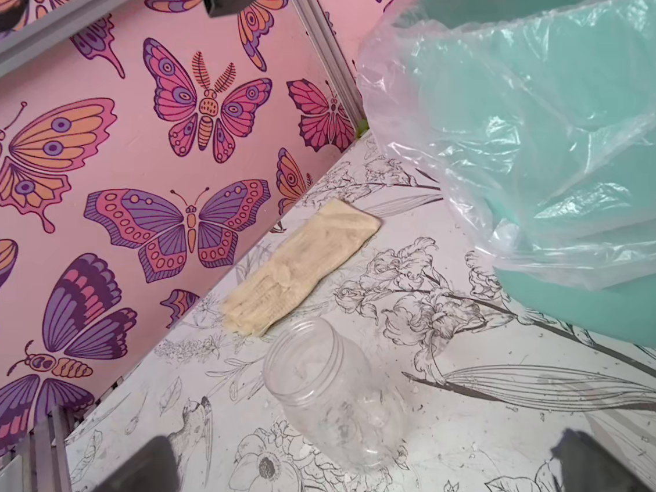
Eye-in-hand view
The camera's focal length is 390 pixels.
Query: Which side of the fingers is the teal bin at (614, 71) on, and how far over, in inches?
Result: Right 4.0 inches
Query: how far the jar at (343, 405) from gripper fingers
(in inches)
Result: 7.9 inches
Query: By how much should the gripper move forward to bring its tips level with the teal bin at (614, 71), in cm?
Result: 11.2 centimetres
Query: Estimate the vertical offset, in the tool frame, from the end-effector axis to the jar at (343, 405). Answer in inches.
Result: Down 5.6 inches
